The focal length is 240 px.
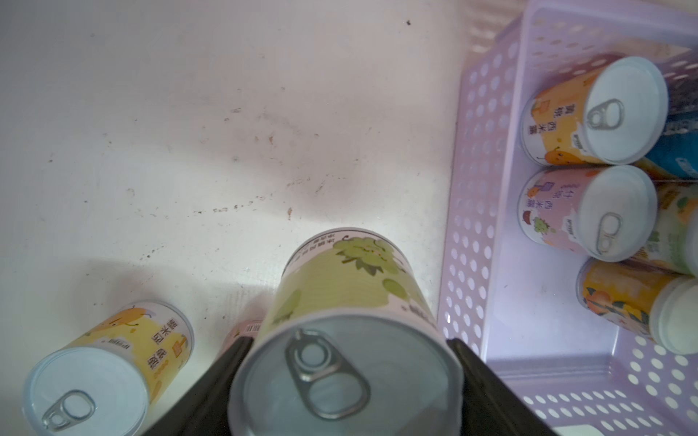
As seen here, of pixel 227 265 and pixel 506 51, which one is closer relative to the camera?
pixel 506 51

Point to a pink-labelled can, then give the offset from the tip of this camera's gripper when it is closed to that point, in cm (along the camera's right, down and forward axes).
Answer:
[547,211], offset (18.2, -5.3, 12.9)

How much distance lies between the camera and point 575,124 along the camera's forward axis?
0.195 m

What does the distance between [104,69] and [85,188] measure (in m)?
0.091

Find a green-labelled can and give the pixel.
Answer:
[340,295]

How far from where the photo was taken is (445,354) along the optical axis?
7.0cm

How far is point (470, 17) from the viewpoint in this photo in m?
0.227

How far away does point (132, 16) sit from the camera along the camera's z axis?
19.1 centimetres

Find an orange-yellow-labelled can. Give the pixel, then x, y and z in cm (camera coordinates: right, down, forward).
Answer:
[558, 124], at (17.8, -7.2, 20.8)

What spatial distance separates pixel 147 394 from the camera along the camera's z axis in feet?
0.545

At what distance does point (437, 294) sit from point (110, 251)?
12.00 inches

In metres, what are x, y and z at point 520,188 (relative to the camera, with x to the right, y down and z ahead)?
(0.178, -0.025, 0.255)

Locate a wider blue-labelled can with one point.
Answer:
(679,150)

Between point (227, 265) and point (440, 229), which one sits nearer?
point (227, 265)

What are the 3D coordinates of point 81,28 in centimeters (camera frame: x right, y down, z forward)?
(-20.7, -13.4, 18.8)

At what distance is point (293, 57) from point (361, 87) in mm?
63

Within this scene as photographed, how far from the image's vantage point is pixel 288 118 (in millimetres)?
216

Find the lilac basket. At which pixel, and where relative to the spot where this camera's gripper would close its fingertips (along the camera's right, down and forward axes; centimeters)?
(476,189), offset (10.2, -7.0, 10.2)

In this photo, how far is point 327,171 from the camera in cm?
22.6

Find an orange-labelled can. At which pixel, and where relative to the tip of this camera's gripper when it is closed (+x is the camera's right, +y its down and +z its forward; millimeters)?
(612, 298), offset (263, 29, 150)

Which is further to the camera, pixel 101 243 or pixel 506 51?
pixel 101 243

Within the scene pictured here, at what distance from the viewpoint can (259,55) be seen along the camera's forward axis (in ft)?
0.678

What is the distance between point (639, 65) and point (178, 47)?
362 millimetres
